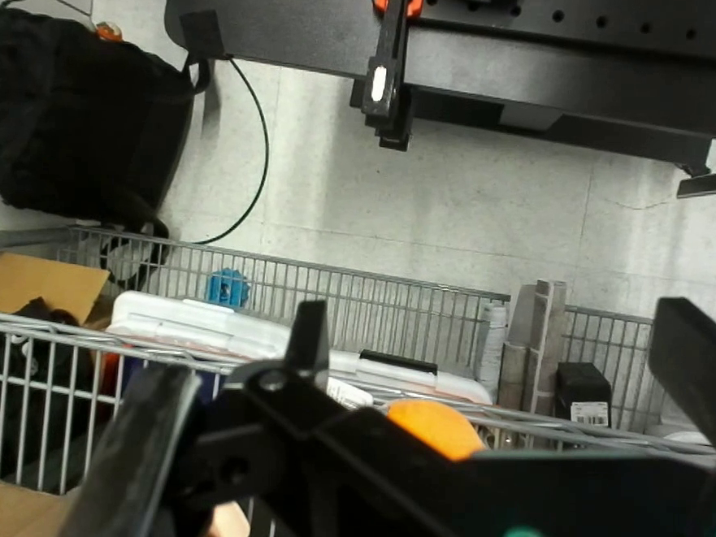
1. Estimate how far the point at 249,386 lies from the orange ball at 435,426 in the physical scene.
I'd say 11.3 in.
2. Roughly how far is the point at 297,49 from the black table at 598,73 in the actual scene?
Roughly 7.4 in.
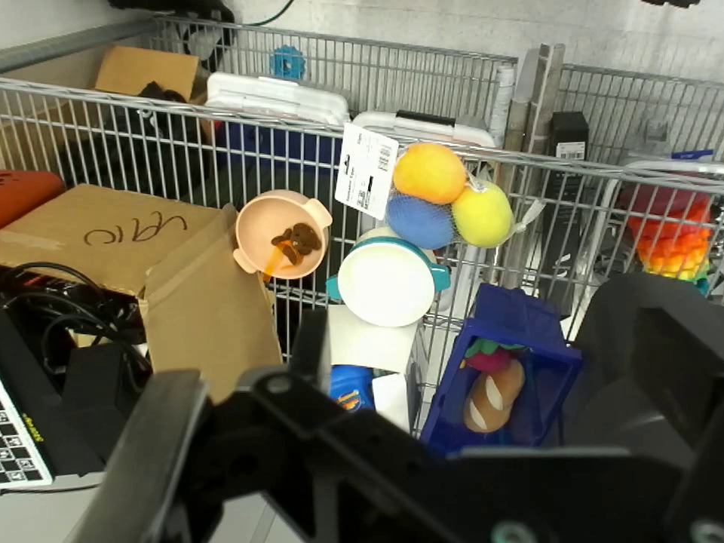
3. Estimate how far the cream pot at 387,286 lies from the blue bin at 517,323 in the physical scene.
I'd say 6.4 in.
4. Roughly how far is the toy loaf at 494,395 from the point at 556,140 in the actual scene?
Roughly 23.7 in.
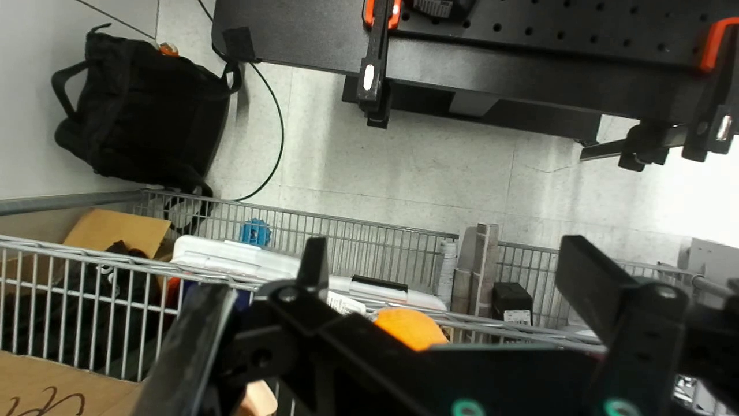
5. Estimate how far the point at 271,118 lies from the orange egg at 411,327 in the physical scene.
I'd say 37.3 in.
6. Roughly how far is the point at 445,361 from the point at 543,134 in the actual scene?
Roughly 43.0 in.
